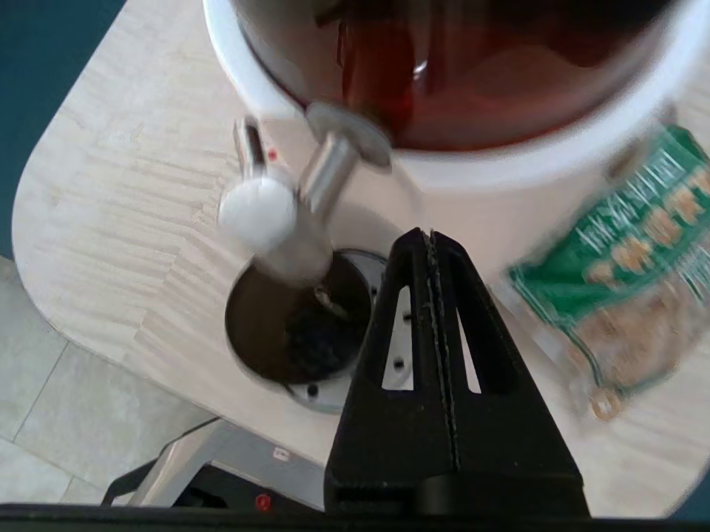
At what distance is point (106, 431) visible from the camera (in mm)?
1207

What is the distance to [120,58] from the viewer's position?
485 millimetres

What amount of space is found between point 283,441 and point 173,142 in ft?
0.96

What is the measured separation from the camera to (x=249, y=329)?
0.798 feet

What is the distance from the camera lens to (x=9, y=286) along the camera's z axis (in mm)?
1336

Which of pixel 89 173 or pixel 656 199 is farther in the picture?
pixel 89 173

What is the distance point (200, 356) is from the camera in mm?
403

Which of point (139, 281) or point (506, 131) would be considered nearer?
point (506, 131)

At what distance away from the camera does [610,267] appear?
11.97 inches

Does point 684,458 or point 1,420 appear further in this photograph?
point 1,420

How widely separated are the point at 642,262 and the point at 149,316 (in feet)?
1.27

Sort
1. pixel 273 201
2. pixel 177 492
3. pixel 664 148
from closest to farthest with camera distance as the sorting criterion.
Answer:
pixel 273 201, pixel 664 148, pixel 177 492

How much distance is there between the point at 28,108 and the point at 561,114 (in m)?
0.94

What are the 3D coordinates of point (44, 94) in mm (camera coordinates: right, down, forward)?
(-530, -293, 827)

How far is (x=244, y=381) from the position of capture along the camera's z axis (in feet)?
1.29

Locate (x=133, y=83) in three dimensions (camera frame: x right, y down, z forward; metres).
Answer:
(-0.219, -0.181, 0.476)

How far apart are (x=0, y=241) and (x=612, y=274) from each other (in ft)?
2.84

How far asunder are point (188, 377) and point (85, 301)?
0.400ft

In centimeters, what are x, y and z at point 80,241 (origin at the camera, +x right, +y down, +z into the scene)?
(-25.1, -2.2, 44.4)

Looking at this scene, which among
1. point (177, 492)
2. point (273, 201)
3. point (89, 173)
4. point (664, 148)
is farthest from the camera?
point (177, 492)

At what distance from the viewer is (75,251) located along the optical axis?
0.44m

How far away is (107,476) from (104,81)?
105.9 cm

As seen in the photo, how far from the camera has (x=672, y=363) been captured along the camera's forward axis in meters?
0.31
